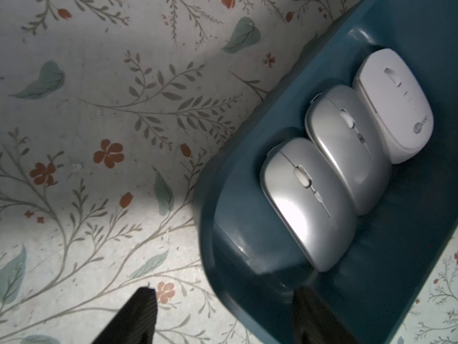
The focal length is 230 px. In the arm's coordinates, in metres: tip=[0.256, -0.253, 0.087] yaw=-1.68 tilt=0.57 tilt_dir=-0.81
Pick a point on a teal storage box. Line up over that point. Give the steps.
Teal storage box: at (414, 16)
Going straight down, the gripper lands at: (211, 284)
Error right in the image ≈ 0.180 m
Error up in the image ≈ 0.156 m
Image right, in the arm's axes = (cos(yaw), sin(yaw)) = (cos(-1.68), sin(-1.68)) = (-0.109, -0.994)
Image up, in the arm's axes = (-sin(yaw), cos(yaw)) = (0.994, -0.109)
Move = error right * image right + error up * image up = 0.180 * (-0.109, -0.994) + 0.156 * (0.994, -0.109) = (0.135, -0.196) m
New position = tip + move = (0.256, -0.253) + (0.135, -0.196) = (0.391, -0.449) m
Distance to move = sqrt(0.135^2 + (-0.196)^2) = 0.238 m
Lined up to begin with (within 0.02 m)? 0.238 >= 0.02, so no
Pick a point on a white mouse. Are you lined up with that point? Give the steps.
White mouse: at (386, 85)
Going straight down, the gripper lands at: (211, 284)
Error right in the image ≈ 0.163 m
Error up in the image ≈ 0.106 m
Image right, in the arm's axes = (cos(yaw), sin(yaw)) = (cos(-1.68), sin(-1.68)) = (-0.109, -0.994)
Image up, in the arm's axes = (-sin(yaw), cos(yaw)) = (0.994, -0.109)
Move = error right * image right + error up * image up = 0.163 * (-0.109, -0.994) + 0.106 * (0.994, -0.109) = (0.088, -0.174) m
New position = tip + move = (0.256, -0.253) + (0.088, -0.174) = (0.344, -0.427) m
Distance to move = sqrt(0.088^2 + (-0.174)^2) = 0.195 m
Lined up (within 0.02 m)? 0.195 >= 0.02, so no
